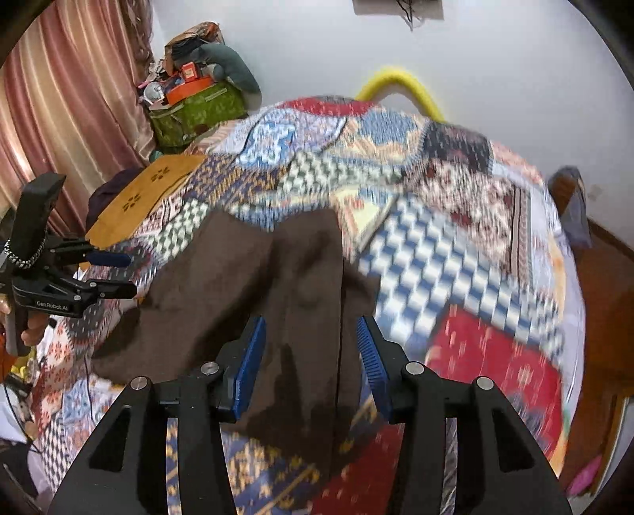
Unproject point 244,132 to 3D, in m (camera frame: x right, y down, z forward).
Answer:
(-0.163, -0.326, 0.536)

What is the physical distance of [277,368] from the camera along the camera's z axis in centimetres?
16.3

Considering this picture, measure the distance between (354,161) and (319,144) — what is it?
0.093 meters

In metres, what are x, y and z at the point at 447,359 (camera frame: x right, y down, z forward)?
(0.104, 0.072, 0.153)

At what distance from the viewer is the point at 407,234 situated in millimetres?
218

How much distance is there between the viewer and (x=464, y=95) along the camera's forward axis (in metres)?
0.764

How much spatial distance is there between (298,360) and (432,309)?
11.1 centimetres

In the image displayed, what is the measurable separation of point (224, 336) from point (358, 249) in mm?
143

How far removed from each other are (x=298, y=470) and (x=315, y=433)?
0.111 ft

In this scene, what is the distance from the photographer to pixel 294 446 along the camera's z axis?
13.1 centimetres

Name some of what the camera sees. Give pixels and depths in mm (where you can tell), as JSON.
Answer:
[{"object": "pink curtain", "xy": [67, 99]}, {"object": "yellow curved tube", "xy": [398, 76], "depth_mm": 856}, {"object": "orange-brown cloth", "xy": [147, 198], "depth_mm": 579}]

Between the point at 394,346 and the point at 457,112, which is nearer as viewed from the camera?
the point at 394,346

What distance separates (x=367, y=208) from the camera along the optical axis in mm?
248

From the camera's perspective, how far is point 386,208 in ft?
0.791

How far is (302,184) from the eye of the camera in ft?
1.299

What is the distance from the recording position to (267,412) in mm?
147

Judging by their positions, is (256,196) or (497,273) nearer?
(497,273)

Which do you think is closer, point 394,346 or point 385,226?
point 394,346
